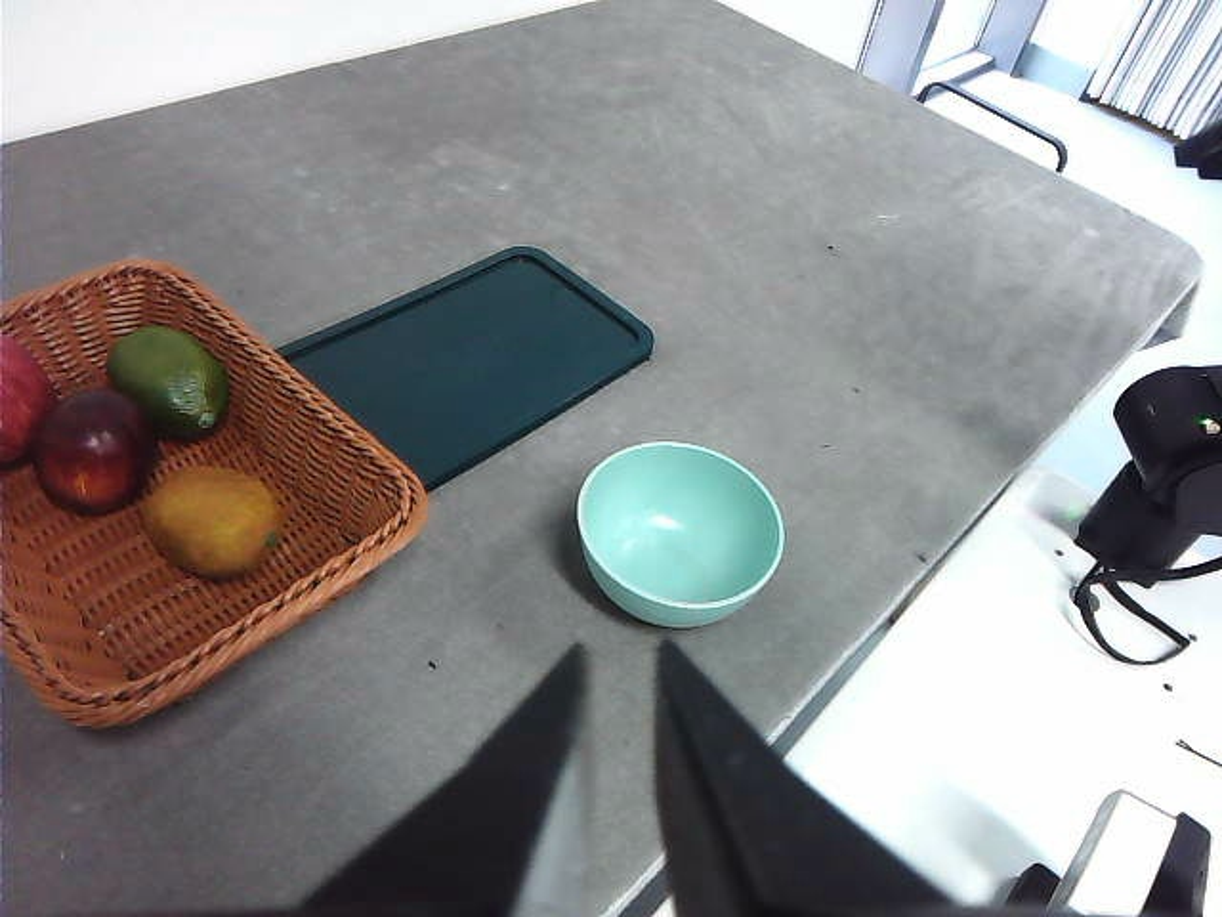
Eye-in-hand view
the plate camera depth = 0.633 m
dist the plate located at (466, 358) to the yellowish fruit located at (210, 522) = 0.237 m
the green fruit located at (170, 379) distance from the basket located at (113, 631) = 0.145 m
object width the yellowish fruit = 0.066 m
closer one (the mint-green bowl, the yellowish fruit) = the yellowish fruit
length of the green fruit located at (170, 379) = 0.075 m
